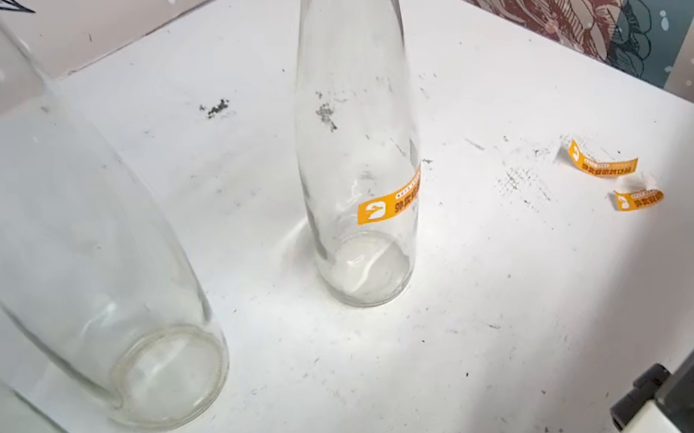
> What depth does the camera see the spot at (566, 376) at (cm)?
35.1 centimeters
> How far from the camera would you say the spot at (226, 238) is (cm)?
45.8 centimeters
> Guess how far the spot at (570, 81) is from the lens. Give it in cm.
56.3 centimeters
